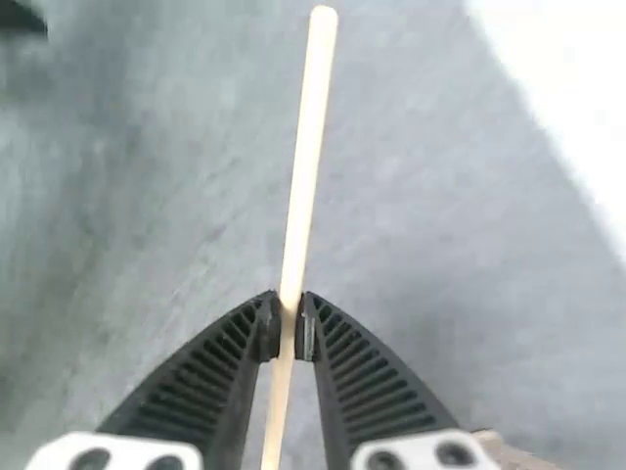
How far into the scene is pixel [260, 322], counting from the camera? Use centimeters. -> I'd estimate 12.0cm.
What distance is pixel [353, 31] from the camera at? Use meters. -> 0.319m or so.
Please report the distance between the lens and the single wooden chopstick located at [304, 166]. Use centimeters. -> The single wooden chopstick located at [304, 166] sits about 12.0cm away.
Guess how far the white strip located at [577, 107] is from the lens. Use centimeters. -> Somewhere near 32.8cm.
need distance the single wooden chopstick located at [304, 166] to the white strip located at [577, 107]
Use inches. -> 11.6in
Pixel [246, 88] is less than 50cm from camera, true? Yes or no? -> Yes.
